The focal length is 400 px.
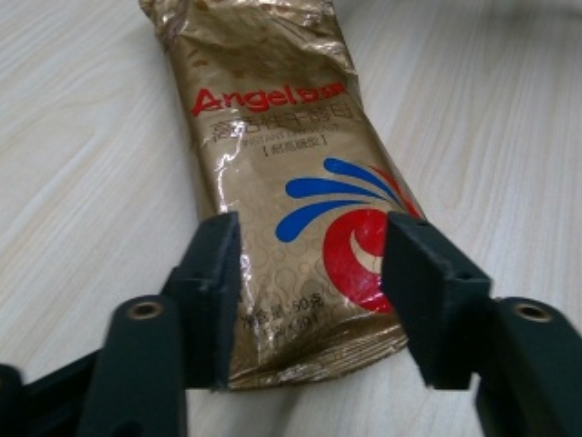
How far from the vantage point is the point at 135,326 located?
2.45 inches

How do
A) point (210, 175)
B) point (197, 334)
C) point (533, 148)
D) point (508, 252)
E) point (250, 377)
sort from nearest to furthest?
point (197, 334) → point (250, 377) → point (210, 175) → point (508, 252) → point (533, 148)

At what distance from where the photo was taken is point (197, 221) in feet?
0.527

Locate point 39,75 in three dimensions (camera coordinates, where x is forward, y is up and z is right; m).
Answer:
(0.192, 0.071, -0.126)

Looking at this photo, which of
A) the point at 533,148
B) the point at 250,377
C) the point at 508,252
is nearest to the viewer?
the point at 250,377

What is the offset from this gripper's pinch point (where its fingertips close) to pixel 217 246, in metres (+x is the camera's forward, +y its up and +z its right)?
(-0.032, 0.002, -0.021)

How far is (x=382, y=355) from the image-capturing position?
12.7 cm

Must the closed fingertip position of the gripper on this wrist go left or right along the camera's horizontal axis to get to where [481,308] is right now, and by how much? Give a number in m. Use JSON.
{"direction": "right", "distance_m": 0.029}

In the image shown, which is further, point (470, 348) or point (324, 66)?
point (324, 66)

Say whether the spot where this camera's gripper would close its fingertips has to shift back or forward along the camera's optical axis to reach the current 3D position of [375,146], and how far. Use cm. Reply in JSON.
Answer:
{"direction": "forward", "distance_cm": 4.6}

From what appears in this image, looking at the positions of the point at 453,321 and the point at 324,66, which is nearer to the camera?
the point at 453,321

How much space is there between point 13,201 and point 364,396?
0.155 m

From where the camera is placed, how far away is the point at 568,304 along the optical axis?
159 mm

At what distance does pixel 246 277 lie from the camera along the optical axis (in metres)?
0.128

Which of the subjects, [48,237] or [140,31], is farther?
[140,31]

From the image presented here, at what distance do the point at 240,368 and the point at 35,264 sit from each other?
8.8 cm

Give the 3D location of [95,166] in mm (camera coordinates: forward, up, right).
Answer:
(168, 23, -85)

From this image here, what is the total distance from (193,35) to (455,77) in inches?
5.65

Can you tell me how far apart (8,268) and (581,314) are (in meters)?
0.220

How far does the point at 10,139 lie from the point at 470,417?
21.5 centimetres

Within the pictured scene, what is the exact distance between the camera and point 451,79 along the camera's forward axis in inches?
8.72

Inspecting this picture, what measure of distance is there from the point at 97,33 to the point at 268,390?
8.00 inches

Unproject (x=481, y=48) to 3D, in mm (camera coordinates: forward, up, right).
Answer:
(239, 102, 114)

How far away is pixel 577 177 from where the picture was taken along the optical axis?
0.638 ft

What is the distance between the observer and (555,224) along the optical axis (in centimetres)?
17.9

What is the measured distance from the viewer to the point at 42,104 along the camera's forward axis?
0.600ft

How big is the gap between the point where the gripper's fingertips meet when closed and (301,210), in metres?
0.028
